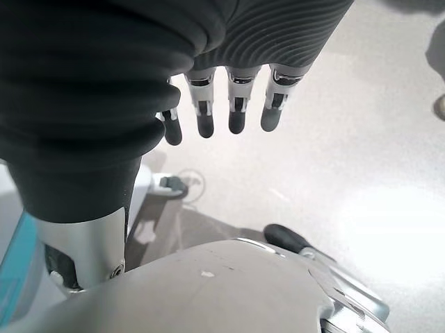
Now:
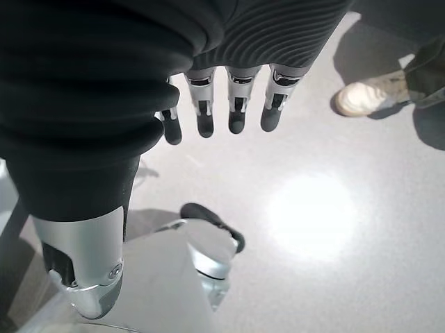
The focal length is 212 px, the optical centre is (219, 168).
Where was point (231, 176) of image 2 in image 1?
[316, 196]
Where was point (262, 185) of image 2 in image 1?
[354, 206]
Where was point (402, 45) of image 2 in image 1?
out of view
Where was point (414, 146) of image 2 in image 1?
out of view
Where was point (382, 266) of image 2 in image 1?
out of view
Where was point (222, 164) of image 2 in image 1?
[306, 183]
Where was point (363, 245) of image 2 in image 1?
out of view
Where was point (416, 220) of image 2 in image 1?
out of view
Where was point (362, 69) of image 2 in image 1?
out of view
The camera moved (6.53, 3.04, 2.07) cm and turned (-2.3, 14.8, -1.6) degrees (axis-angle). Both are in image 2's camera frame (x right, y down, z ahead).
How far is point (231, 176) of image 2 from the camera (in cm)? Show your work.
Match in image 1: (316, 196)
Lens distortion: small
Without the rotation = (316, 196) rotated by (2.3, -14.8, 1.6) degrees = (255, 187)
Shift in x = 255 - 231 = 24 px
Pixels from centre = 255 - 219 = 36 px
Depth = (focal length * move right - pixels from centre * move ahead) / shift = (212 * 6.53 - 36 * 2.07) / 24 = (1384.36 - 74.52) / 24 = 1309.84 / 24 = 54.6 cm
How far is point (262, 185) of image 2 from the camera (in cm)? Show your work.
Match in image 1: (354, 206)
Lens distortion: small
Without the rotation = (354, 206) rotated by (2.3, -14.8, 1.6) degrees = (285, 196)
Shift in x = 285 - 262 = 23 px
Pixels from centre = 285 - 219 = 66 px
Depth = (focal length * move right - pixels from centre * move ahead) / shift = (212 * 6.53 - 66 * 2.07) / 23 = (1384.36 - 136.62) / 23 = 1247.74 / 23 = 54.2 cm
